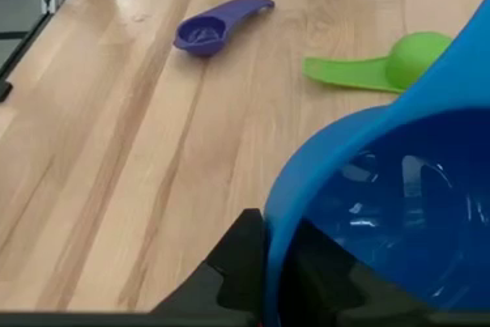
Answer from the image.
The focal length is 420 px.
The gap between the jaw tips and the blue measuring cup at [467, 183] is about 2.2 inches.
